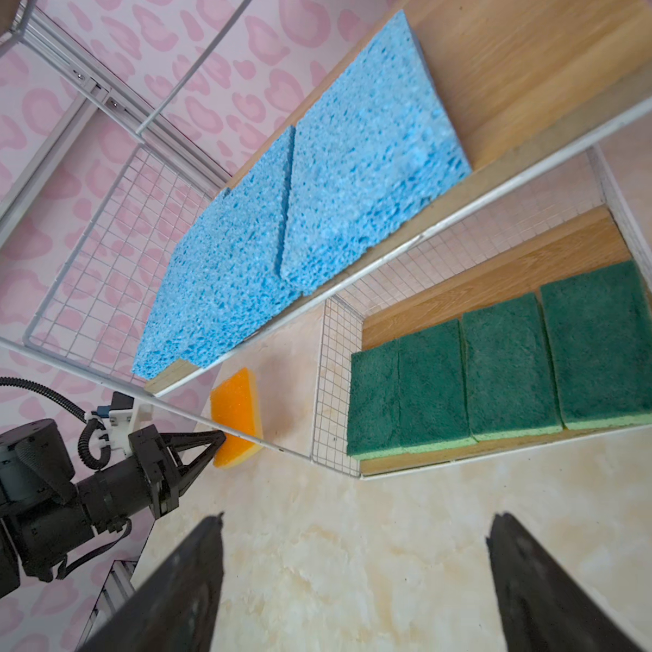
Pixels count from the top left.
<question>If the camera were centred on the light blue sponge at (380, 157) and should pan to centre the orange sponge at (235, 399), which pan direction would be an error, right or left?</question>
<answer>Right.</answer>
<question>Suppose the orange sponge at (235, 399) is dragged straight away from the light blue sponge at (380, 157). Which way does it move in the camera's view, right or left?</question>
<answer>Left.</answer>
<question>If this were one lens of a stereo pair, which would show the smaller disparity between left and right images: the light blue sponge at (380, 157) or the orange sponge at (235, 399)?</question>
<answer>The orange sponge.</answer>
